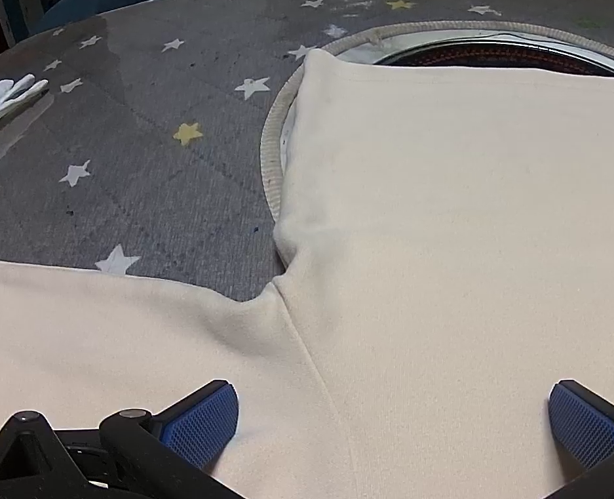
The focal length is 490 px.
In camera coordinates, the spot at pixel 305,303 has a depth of 17 centimetres.
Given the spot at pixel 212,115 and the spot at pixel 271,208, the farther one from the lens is the spot at pixel 212,115.
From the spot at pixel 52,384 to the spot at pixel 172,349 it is 6 centimetres.
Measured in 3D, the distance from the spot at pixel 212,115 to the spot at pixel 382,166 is 13 centimetres.
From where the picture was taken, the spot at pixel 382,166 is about 23 centimetres away.
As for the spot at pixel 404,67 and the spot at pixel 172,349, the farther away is the spot at pixel 404,67.
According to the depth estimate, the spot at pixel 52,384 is 17 centimetres from the camera.
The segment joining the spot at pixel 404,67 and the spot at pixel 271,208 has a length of 15 centimetres.
